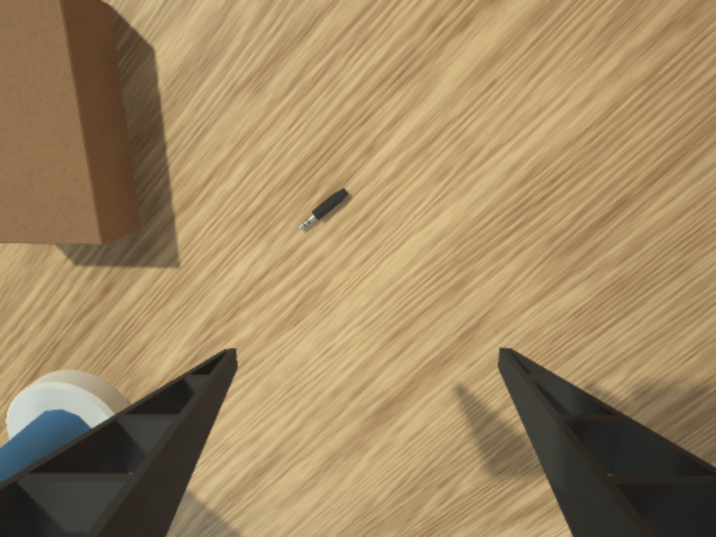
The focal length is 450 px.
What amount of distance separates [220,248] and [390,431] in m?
0.185

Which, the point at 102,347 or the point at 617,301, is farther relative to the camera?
the point at 102,347

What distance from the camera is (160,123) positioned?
281 millimetres

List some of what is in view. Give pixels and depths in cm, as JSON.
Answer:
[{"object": "plug", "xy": [325, 207], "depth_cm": 28.4}]

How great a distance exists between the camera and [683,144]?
0.270 m

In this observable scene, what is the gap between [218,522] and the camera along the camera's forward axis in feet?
1.226

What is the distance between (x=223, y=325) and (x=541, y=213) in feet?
0.755

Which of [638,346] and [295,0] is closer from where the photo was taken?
[295,0]

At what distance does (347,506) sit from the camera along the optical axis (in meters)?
0.363

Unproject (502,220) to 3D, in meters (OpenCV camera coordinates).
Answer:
(0.094, -0.031, 0.289)

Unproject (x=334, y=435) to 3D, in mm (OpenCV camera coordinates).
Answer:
(-18, 128, 343)

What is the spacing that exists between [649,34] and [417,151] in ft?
0.473

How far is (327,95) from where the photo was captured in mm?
272

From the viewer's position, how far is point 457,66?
26.4 cm

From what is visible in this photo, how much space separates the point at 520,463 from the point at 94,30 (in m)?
0.403

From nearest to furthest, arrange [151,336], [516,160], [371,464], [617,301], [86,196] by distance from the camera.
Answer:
[86,196] → [516,160] → [617,301] → [151,336] → [371,464]

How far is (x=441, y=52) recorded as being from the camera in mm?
262

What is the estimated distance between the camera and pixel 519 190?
0.283 metres
